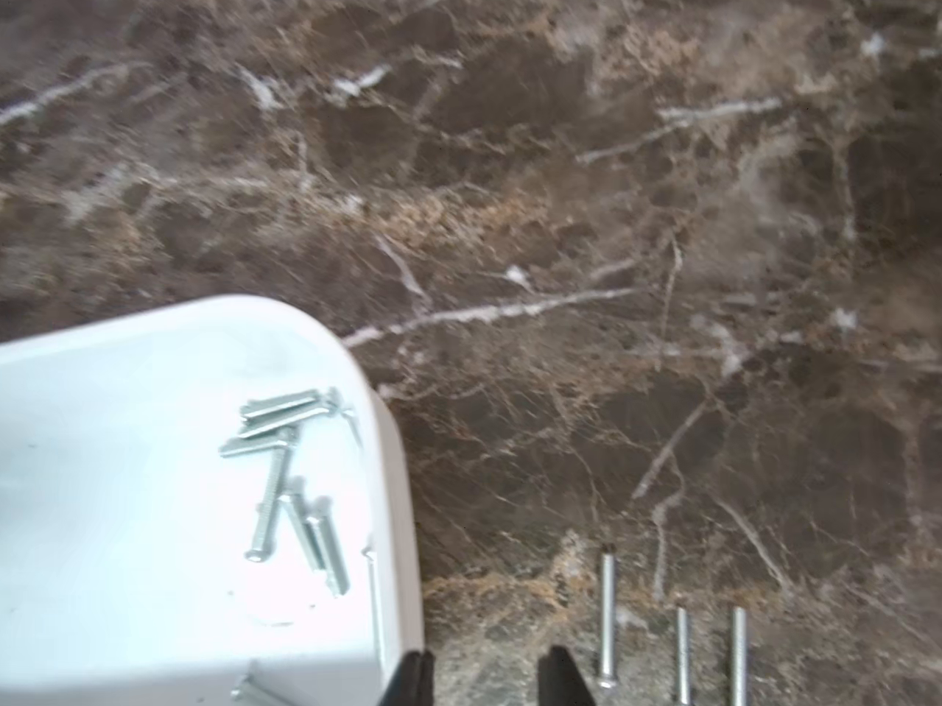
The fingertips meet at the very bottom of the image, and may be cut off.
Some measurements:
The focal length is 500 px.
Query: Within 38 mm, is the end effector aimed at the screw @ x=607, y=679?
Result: nope
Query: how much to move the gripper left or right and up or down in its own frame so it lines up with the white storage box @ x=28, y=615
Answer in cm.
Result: Move the gripper 20.1 cm to the left and 9.2 cm down.
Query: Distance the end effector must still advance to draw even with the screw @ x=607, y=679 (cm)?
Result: Approx. 5.8 cm.
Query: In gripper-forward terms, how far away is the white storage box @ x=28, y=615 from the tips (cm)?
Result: About 9.3 cm along the axis.
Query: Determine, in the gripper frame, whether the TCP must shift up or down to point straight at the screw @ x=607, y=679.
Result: In gripper coordinates, the vertical direction toward the screw @ x=607, y=679 is down.
